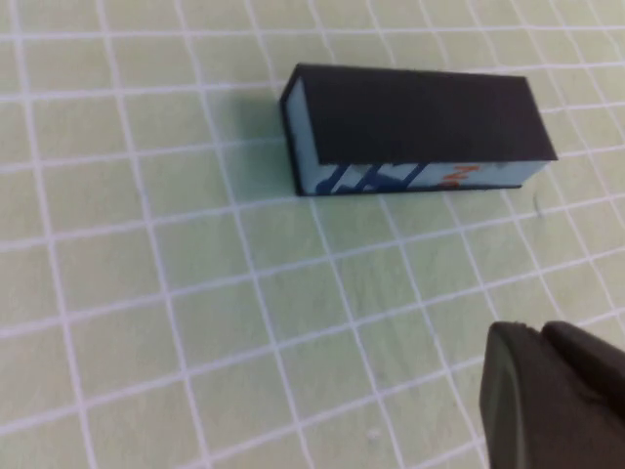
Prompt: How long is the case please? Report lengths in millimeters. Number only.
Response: 167

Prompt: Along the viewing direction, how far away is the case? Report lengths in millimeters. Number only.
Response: 345

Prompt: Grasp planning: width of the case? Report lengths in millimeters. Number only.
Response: 72

